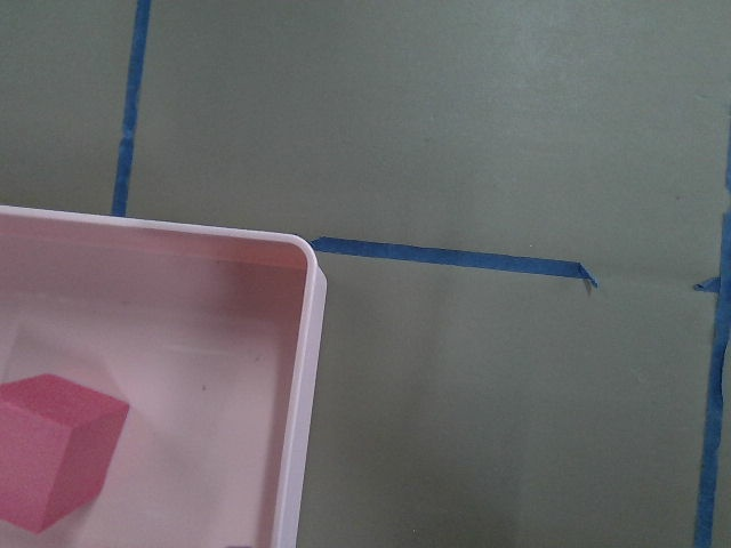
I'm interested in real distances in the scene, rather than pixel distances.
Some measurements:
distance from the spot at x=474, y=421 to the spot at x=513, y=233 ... 12.3 centimetres.
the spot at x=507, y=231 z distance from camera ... 34.1 centimetres.
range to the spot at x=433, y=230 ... 34.5 centimetres.
